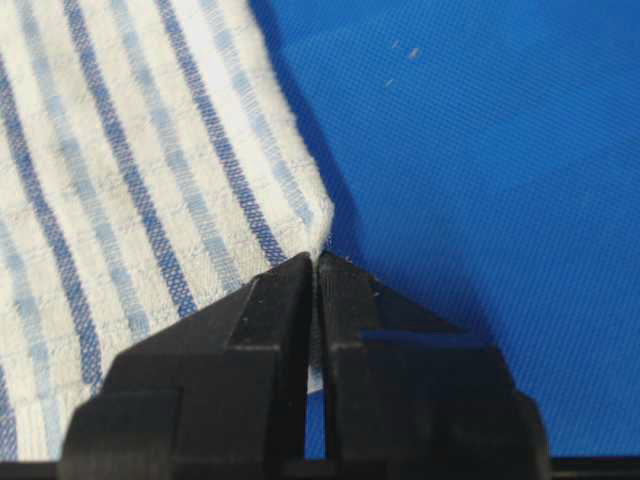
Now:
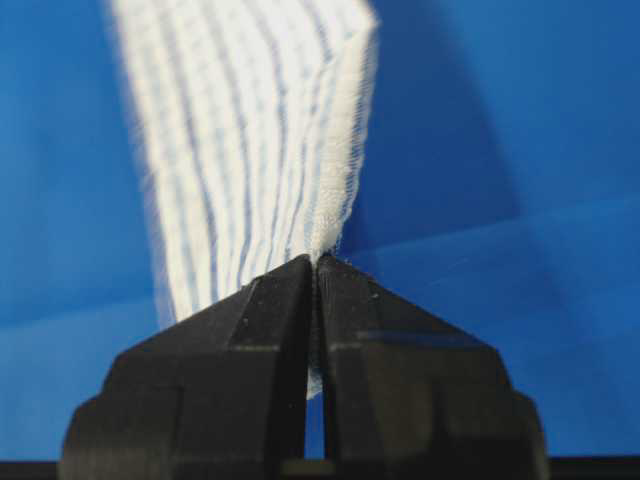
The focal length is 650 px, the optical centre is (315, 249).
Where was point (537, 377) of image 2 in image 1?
[566, 190]
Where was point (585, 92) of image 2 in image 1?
out of view
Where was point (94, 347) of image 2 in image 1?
out of view
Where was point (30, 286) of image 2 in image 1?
out of view
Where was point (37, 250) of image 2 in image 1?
out of view
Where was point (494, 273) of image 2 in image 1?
[485, 47]
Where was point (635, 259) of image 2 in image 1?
out of view
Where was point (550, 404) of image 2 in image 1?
[590, 226]
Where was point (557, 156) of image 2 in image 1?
out of view
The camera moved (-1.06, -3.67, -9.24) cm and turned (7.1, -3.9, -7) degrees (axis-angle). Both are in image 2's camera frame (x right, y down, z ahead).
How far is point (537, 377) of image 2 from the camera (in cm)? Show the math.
In image 1: (566, 190)
Lens distortion: small
Corrected for the turn = (566, 190) rotated by (-7.1, 3.9, 7) degrees = (619, 305)
Parallax in x = 619 − 537 = 82 px
Pixels from centre = 619 − 315 = 304 px
Depth = (focal length × move right − pixels from centre × move ahead) ÷ parallax = (650 × (-1.06) − 304 × (-9.24)) ÷ 82 = (-689 − (-2808.96)) ÷ 82 = 2119.96 ÷ 82 = 25.9 cm
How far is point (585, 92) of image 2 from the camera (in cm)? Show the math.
In image 1: out of view, so can't triangulate
Depth by eye ≈ 29.2 cm
